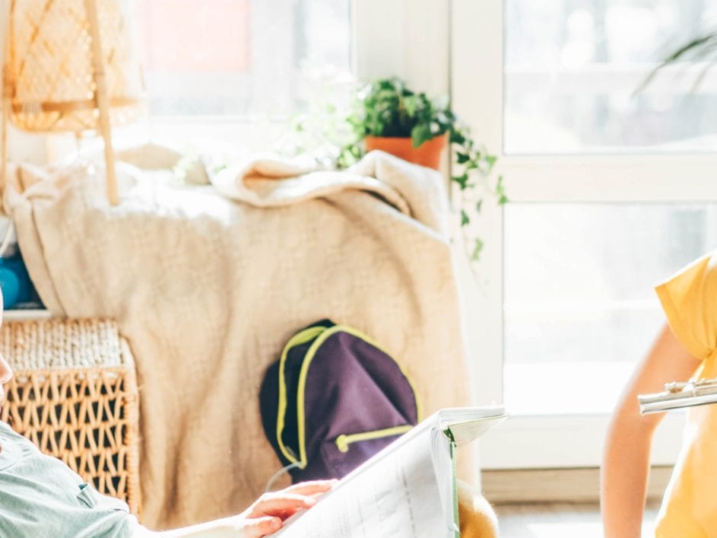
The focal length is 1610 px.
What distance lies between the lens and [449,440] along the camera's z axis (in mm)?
1492

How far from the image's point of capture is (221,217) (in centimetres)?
257

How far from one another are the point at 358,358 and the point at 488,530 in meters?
0.99

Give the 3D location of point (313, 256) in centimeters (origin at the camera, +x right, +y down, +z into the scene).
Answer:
(-7, -2, 257)

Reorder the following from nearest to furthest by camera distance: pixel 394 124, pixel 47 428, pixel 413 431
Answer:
pixel 413 431 → pixel 47 428 → pixel 394 124

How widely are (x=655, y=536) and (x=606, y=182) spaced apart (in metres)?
1.10

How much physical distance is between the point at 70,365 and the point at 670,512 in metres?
0.86

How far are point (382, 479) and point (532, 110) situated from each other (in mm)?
1696

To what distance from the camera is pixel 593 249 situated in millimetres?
3099

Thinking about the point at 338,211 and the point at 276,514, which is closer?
the point at 276,514

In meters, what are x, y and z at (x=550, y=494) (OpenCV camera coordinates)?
(0.37, 0.43, 3.07)

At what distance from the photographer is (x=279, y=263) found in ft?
8.39

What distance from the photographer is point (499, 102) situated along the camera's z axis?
3046 mm

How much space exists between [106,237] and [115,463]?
1.27 feet

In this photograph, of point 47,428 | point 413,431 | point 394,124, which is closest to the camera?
point 413,431

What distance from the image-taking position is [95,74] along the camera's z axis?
2.62 meters

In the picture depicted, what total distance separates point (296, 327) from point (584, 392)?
0.80m

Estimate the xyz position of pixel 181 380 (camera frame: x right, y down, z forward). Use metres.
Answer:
(-0.28, 0.17, 2.52)

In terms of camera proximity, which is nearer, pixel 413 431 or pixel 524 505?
pixel 413 431

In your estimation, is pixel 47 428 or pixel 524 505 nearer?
pixel 47 428

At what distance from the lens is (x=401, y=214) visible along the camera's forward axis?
2.60 meters

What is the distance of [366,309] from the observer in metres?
2.56

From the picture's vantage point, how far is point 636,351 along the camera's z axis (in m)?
3.12
